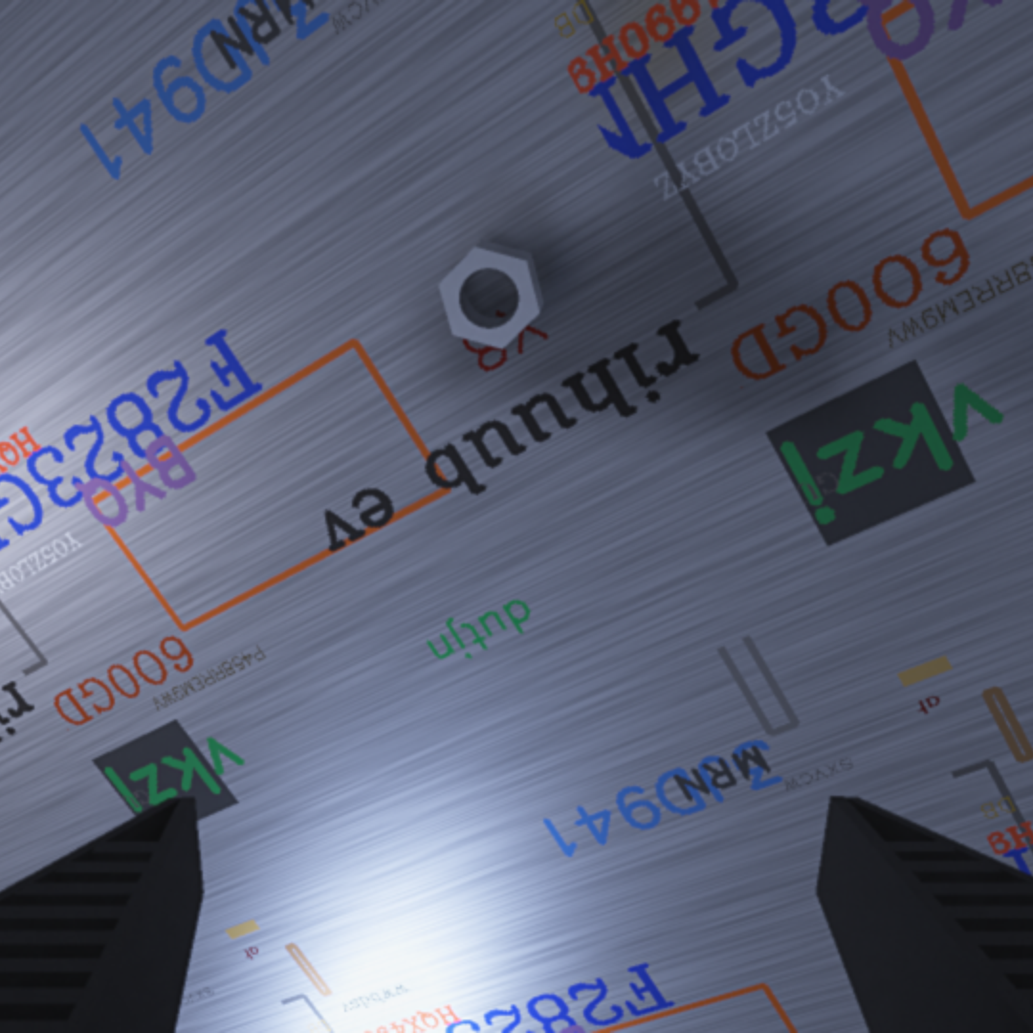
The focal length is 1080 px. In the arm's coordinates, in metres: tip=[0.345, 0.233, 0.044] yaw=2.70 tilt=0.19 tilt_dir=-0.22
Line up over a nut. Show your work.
Nut: at (469, 316)
Spot straight below the gripper: (564, 528)
Error right in the picture ~ -0.019 m
Error up in the picture ~ 0.043 m
Picture right, in the arm's axes = (cos(yaw), sin(yaw)) = (cos(2.70), sin(2.70)) = (-0.904, 0.427)
Picture up, in the arm's axes = (-sin(yaw), cos(yaw)) = (-0.427, -0.904)
Move = error right * picture right + error up * picture up = -0.019 * (-0.904, 0.427) + 0.043 * (-0.427, -0.904) = (-0.001, -0.047) m
Goal = tip + move = (0.345, 0.233) + (-0.001, -0.047) = (0.344, 0.186) m
Distance to move = sqrt((-0.001)**2 + (-0.047)**2) = 0.047 m
Lined up to begin with (within 0.02 m)? 0.047 >= 0.02, so no
